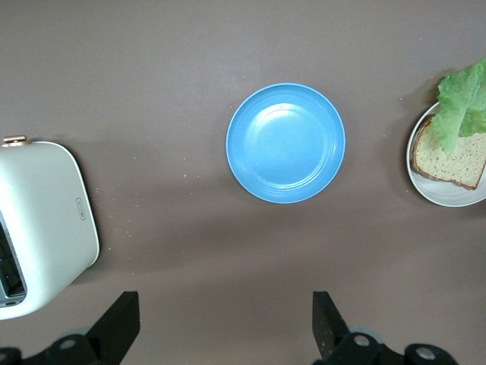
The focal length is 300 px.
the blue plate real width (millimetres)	198
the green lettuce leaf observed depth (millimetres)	470
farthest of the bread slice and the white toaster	bread slice
